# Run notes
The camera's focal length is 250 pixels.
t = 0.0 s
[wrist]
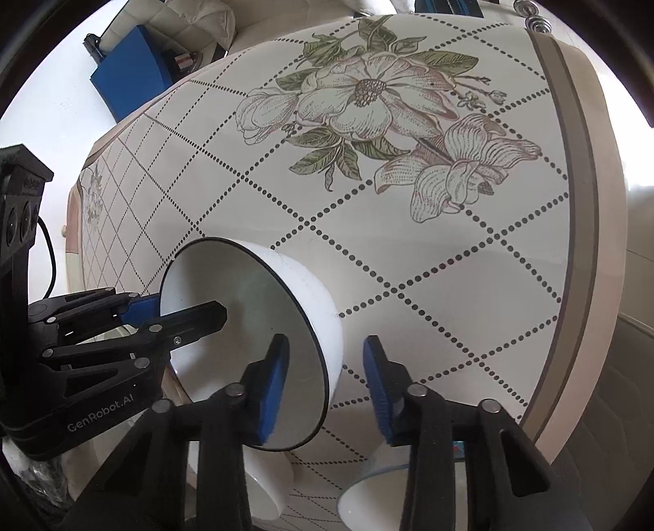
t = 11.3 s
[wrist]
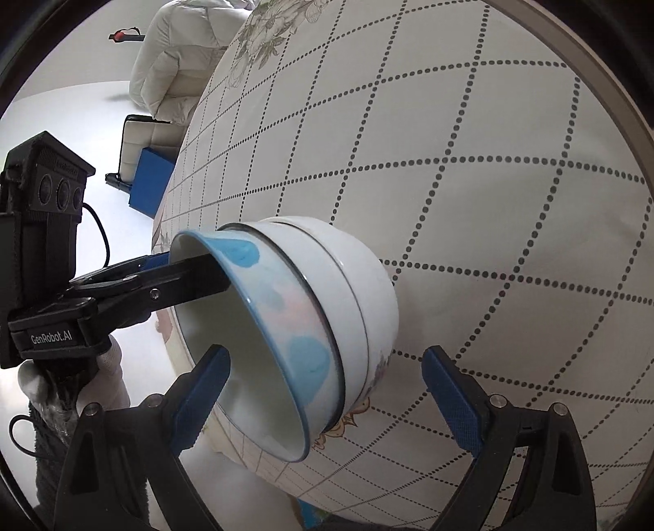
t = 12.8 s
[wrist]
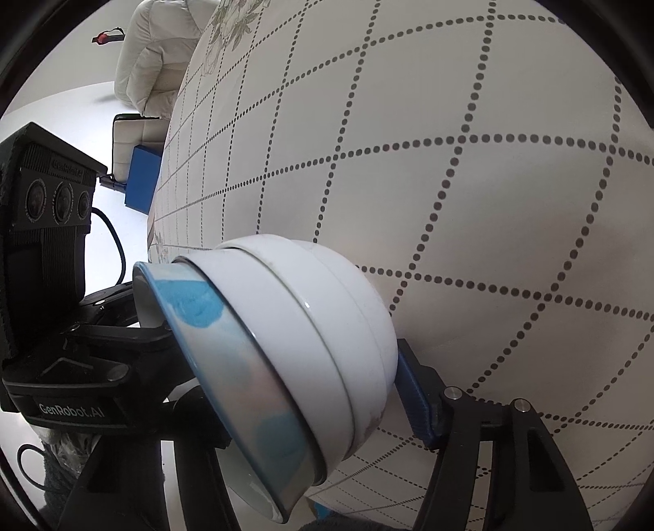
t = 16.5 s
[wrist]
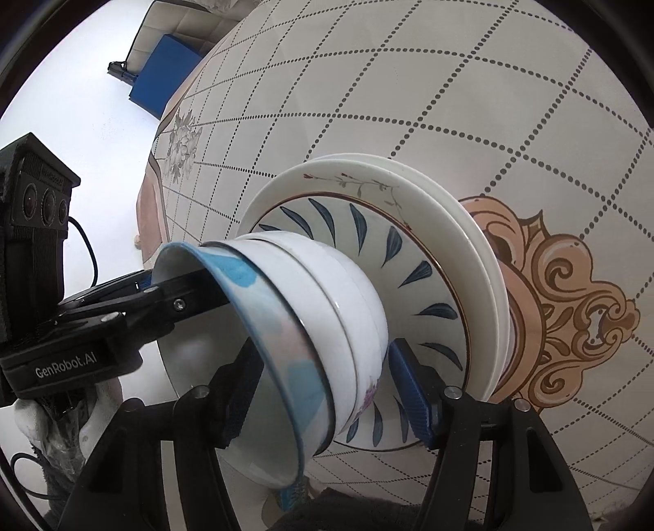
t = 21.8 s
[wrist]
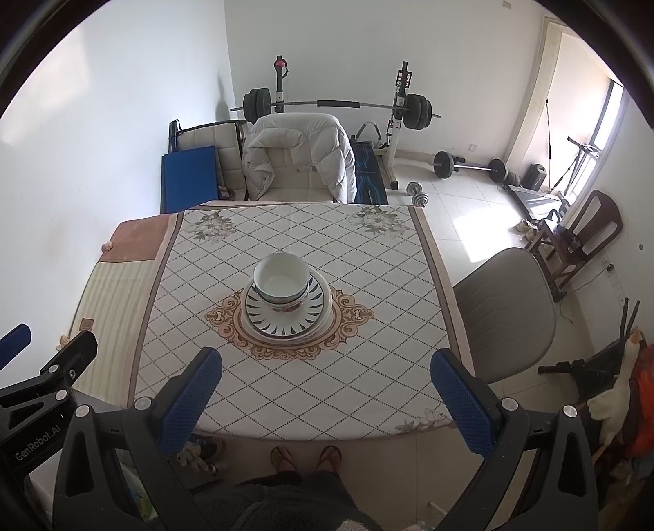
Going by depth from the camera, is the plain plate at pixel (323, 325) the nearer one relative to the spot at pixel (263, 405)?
No.
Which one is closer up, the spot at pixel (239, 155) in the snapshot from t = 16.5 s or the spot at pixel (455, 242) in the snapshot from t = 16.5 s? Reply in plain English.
The spot at pixel (455, 242) in the snapshot from t = 16.5 s is in front.
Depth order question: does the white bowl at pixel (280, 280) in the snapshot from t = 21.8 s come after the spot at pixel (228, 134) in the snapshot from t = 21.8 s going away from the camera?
No.
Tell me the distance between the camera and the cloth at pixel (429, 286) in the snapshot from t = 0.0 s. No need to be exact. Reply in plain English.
The cloth at pixel (429, 286) in the snapshot from t = 0.0 s sits about 125 millimeters away.
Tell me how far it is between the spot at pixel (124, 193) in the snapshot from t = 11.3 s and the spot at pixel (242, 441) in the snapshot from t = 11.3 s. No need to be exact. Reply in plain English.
Roughly 1220 millimeters.
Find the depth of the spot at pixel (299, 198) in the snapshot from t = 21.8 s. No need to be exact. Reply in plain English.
Roughly 1313 millimeters.
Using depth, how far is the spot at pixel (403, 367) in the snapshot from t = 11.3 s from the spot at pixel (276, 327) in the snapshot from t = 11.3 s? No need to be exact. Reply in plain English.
About 117 millimeters.
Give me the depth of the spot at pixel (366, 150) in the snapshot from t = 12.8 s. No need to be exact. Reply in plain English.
Maybe 105 millimeters.
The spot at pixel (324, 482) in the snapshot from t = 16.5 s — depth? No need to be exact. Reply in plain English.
It's about 305 millimeters away.
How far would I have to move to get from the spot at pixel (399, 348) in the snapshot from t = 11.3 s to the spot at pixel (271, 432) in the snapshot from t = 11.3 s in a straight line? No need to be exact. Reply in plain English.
That's roughly 92 millimeters.
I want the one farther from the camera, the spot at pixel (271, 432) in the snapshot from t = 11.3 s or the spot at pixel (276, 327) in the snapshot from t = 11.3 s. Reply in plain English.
the spot at pixel (271, 432) in the snapshot from t = 11.3 s
